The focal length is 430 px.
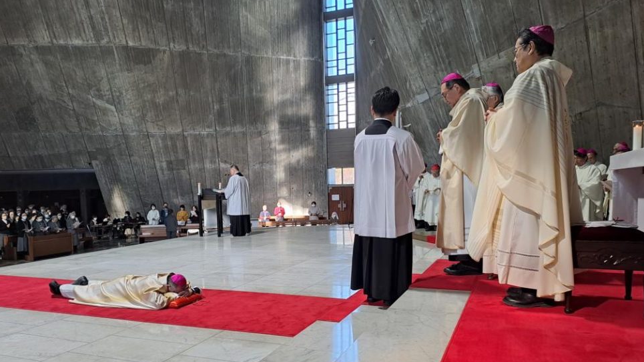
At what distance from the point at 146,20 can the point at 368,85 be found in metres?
8.16

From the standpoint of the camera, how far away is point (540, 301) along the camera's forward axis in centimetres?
243

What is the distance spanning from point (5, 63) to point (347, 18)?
1290cm

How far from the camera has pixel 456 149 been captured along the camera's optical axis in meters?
3.60

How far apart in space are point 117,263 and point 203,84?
11.0 m

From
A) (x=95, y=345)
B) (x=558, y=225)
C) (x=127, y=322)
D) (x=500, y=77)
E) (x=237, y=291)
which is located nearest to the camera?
(x=558, y=225)

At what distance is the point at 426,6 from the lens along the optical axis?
8840 millimetres

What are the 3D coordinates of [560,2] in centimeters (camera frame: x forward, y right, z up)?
(545, 302, 226)

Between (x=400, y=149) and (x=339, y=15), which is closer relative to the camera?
(x=400, y=149)

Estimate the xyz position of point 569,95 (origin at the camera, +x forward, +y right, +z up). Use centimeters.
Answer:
(589, 338, 118)

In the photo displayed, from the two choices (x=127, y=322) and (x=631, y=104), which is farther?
(x=631, y=104)

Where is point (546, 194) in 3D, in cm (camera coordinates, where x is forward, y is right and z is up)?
(226, 118, -7)

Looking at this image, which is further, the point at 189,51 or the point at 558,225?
the point at 189,51

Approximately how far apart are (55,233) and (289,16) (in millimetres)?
11355

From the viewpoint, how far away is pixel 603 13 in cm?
499

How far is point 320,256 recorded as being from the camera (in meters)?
6.62

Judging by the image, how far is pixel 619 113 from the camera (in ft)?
17.5

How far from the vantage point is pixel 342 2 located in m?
18.6

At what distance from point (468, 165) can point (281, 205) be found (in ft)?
47.0

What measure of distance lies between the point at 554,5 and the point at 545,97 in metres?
4.11

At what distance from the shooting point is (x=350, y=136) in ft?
60.4

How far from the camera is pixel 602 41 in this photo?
16.9 feet

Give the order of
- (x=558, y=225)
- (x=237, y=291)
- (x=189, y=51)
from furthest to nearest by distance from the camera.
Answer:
1. (x=189, y=51)
2. (x=237, y=291)
3. (x=558, y=225)
